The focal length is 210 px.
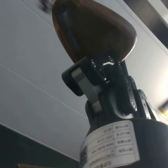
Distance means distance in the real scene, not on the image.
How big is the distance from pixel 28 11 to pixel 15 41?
18.8cm

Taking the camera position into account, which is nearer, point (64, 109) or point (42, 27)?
point (42, 27)

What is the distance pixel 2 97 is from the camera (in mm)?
1416

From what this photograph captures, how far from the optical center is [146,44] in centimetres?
134.7

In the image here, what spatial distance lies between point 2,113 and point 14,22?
0.62 metres

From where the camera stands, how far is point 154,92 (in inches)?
60.78

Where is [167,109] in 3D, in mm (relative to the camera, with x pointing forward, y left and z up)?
(1616, -637, -193)

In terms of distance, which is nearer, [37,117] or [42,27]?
[42,27]

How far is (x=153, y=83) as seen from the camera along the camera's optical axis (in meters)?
1.50

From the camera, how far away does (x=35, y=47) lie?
1.29 metres

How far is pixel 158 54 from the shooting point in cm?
139.7

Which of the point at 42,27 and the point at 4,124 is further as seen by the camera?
the point at 4,124

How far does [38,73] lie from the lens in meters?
1.37

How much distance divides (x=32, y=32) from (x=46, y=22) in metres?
0.10

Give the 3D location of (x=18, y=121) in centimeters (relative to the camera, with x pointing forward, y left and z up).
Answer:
(150.7, 46.1, -26.5)

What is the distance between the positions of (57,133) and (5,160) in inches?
15.80

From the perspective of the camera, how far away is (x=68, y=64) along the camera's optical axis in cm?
136.4
